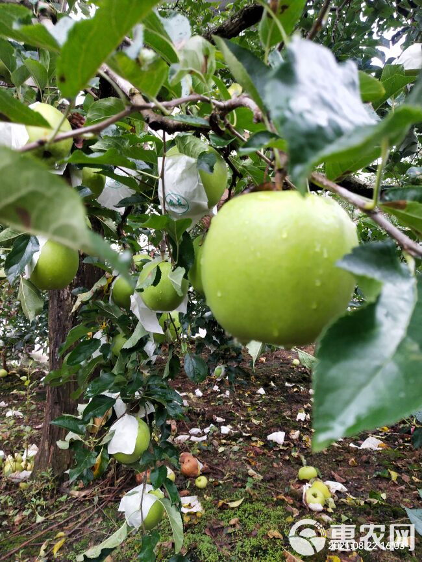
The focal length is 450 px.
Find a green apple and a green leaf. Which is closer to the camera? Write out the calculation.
Green apple: at (278, 266), depth ≈ 22.6 cm
Green leaf: at (371, 352), depth ≈ 20.1 cm
Depths: 20.1 < 22.6
Closer to the camera: green leaf
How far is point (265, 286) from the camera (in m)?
0.23
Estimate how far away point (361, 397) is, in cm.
19.7
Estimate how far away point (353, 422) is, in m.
0.19
